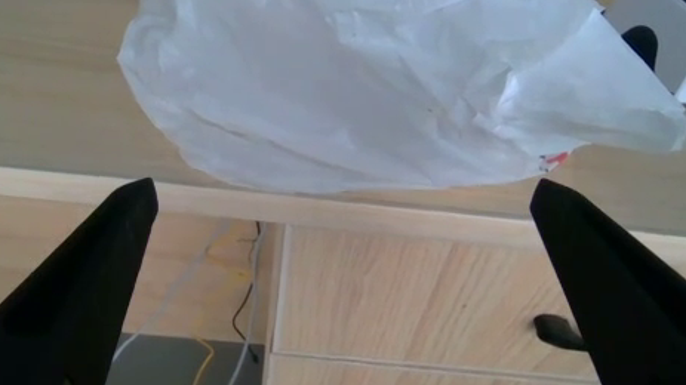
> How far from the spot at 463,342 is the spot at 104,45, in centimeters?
32.0 cm
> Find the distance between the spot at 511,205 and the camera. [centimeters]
25.4 cm
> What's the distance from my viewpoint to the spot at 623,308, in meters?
0.097 m
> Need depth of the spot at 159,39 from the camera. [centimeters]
18.2 cm
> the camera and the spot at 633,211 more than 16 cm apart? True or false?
True
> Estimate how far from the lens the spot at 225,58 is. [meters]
0.181 m
